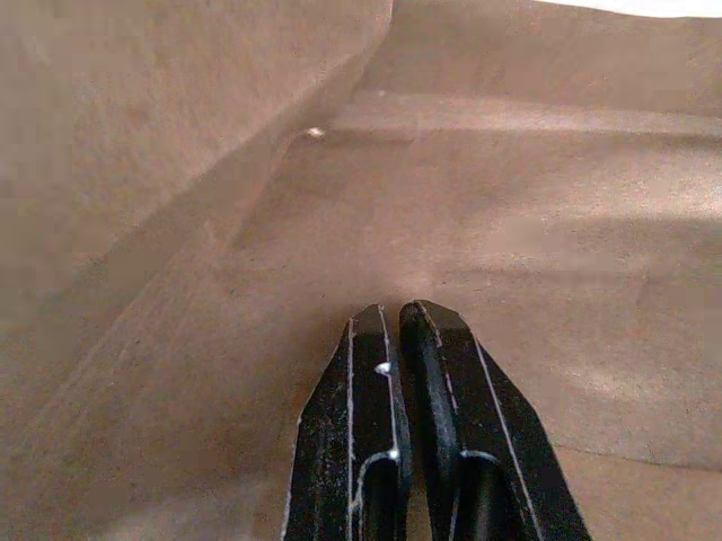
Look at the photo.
farther from camera (the spot at 445,225 vs the spot at 164,429):
spot at 445,225
the spot at 681,438 distance from viewpoint (inches):
3.4
measured depth of the spot at 445,248 (inches):
4.5
the spot at 314,312 depth value (inches):
4.1
viewer distance to the spot at 299,358 (inches):
3.8
